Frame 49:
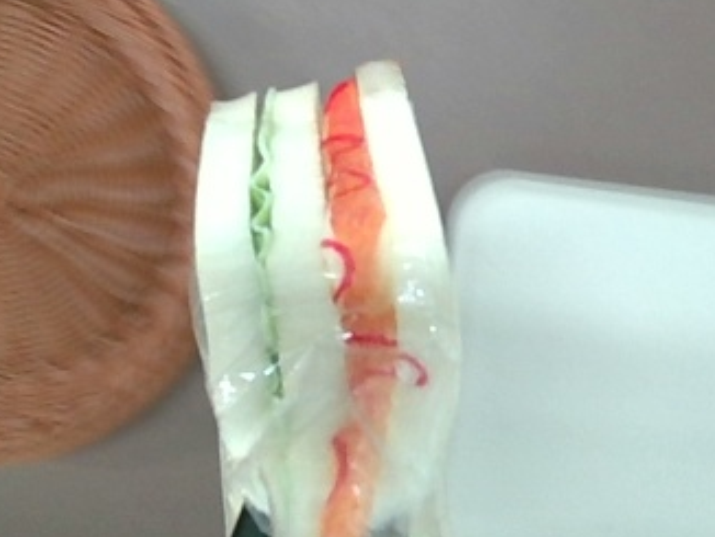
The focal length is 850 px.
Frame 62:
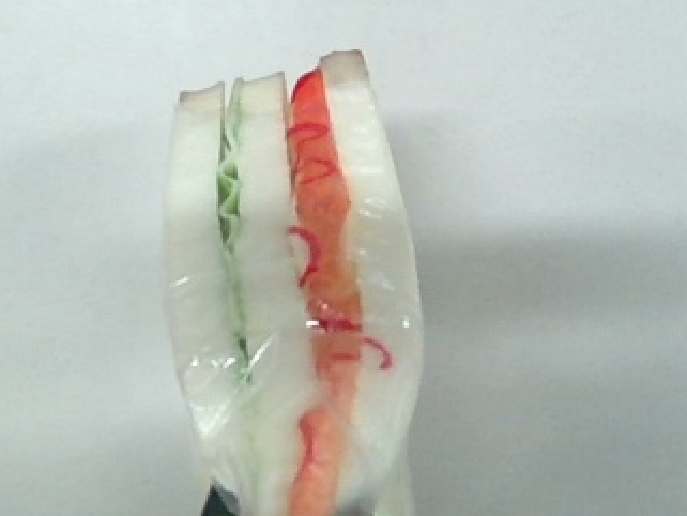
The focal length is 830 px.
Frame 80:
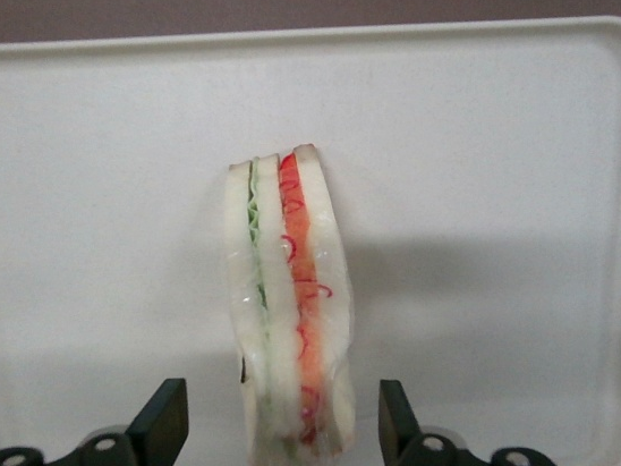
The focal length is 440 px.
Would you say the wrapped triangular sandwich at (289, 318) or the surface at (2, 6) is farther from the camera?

The surface at (2, 6)

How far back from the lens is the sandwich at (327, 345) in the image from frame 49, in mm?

Approximately 160 mm

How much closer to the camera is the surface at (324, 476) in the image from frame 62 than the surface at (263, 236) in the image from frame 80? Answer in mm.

42 mm

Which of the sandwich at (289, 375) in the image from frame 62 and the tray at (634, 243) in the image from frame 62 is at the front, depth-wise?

The sandwich

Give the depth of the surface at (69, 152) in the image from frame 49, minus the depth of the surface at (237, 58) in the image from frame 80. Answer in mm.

263 mm

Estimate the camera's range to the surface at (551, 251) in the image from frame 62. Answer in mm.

Approximately 303 mm

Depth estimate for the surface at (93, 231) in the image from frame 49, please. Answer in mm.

Approximately 495 mm

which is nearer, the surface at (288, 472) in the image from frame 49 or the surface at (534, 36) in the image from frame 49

The surface at (288, 472) in the image from frame 49

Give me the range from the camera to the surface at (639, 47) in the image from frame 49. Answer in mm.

Approximately 483 mm

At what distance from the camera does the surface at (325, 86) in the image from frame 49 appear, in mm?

Approximately 490 mm

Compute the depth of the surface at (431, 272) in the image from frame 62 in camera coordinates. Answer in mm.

Approximately 302 mm

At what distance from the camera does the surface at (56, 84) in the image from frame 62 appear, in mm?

Approximately 283 mm

